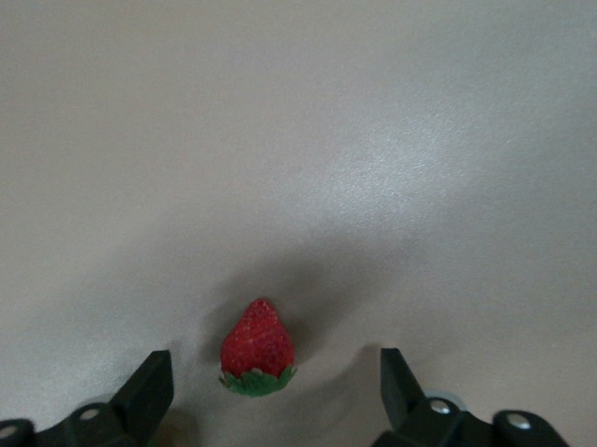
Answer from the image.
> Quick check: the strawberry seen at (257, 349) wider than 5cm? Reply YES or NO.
NO
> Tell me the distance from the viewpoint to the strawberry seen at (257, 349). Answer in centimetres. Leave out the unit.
14.1
